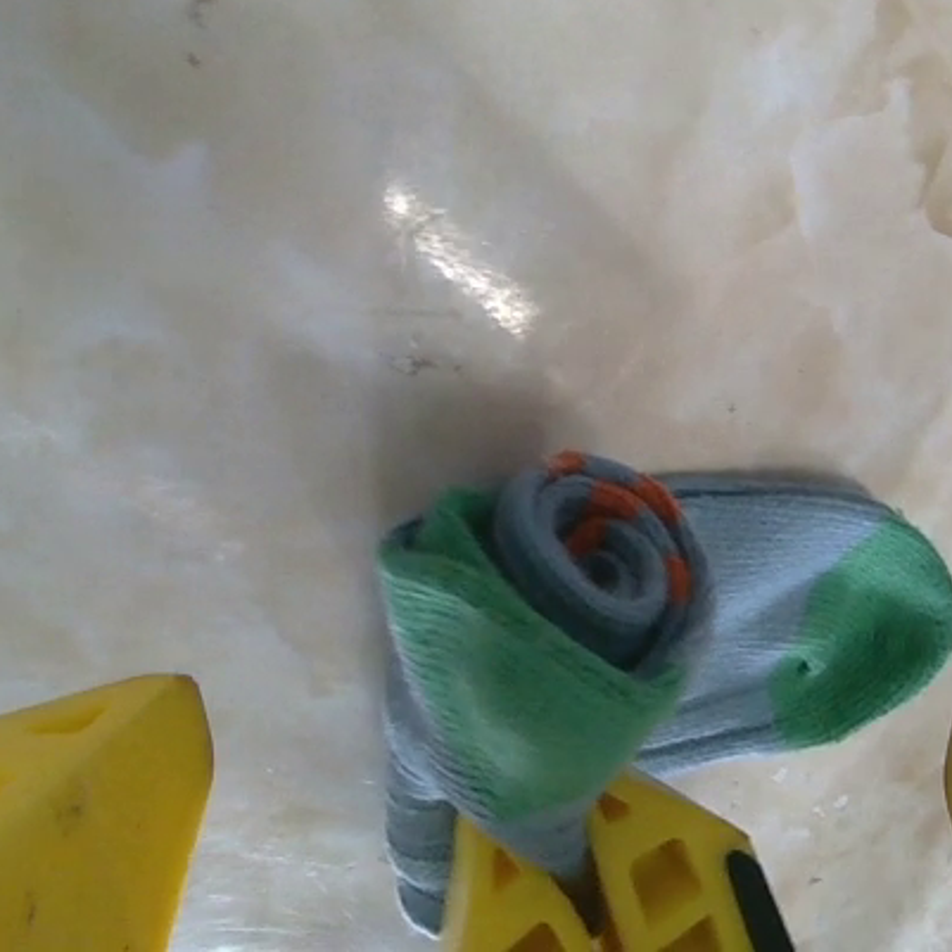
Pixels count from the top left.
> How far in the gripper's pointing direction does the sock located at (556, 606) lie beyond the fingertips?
Roughly 3.5 cm.
